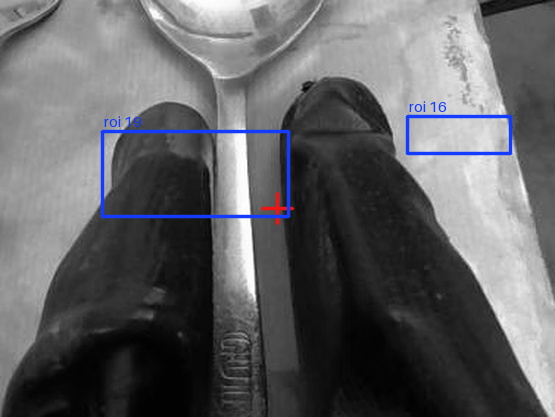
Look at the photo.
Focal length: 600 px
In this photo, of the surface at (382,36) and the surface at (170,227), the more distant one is the surface at (382,36).
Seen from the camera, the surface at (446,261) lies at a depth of 7 cm.
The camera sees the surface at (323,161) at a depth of 9 cm.
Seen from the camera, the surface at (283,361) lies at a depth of 9 cm.
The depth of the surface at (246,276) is 9 cm.
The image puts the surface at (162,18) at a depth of 12 cm.
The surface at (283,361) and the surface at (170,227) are 3 cm apart.
